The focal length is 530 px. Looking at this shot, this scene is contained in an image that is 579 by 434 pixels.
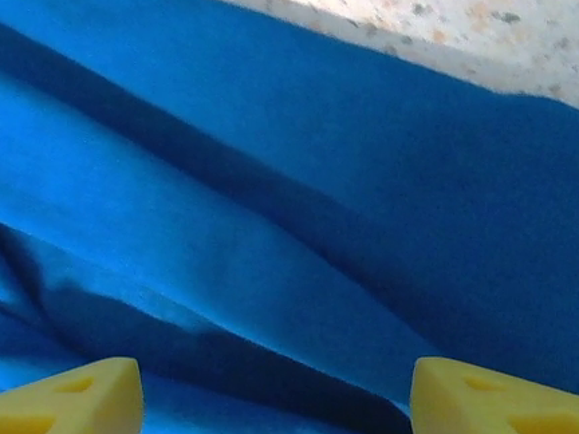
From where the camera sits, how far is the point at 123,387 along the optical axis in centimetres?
8.5

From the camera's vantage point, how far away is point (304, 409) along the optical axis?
14.2 cm

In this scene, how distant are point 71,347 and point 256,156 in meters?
0.081

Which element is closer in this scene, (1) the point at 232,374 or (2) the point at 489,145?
(2) the point at 489,145

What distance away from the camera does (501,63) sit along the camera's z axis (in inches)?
4.88

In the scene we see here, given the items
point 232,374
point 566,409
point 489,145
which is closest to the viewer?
point 566,409

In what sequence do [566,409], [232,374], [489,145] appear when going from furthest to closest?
[232,374]
[489,145]
[566,409]

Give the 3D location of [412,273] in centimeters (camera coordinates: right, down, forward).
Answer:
(3.0, 1.4, 13.1)

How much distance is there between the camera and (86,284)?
0.505ft

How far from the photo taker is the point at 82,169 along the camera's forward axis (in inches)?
5.38

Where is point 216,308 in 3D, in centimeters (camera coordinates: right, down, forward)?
(-1.8, 2.2, 13.0)

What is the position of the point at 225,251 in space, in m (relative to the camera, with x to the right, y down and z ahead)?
(-0.016, 0.008, 0.131)

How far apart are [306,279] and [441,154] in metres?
0.045

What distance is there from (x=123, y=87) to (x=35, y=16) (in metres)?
0.037

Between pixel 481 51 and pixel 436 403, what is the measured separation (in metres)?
0.083

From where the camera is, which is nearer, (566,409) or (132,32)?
(566,409)

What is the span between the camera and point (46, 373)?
0.145 meters

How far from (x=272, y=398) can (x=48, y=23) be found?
0.126 metres

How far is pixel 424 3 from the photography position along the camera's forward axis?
127mm

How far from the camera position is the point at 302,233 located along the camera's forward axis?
0.138m

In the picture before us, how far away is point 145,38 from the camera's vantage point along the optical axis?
5.64 inches

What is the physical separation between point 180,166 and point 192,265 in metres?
0.031

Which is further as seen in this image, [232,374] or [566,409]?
[232,374]
